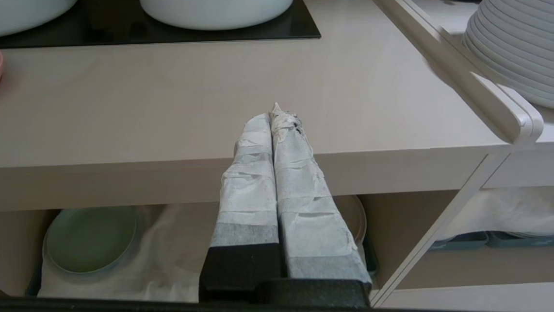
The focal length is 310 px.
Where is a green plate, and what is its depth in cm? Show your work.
Pixel: (90, 239)
Endpoints: (46, 242), (133, 238)
Size in the image = √((133 - 46)² + (242 - 238)²) = 87 px
Real size ≈ 18.4 cm
Distance = focal length × real size / size in the image = 310 × 18.4 / 87 = 65.6 cm
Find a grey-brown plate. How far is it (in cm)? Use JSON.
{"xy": [355, 215], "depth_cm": 70.4}
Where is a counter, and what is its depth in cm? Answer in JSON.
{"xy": [175, 98], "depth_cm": 40.8}
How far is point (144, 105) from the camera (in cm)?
39.9
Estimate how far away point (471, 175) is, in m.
0.389
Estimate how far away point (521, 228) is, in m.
0.658
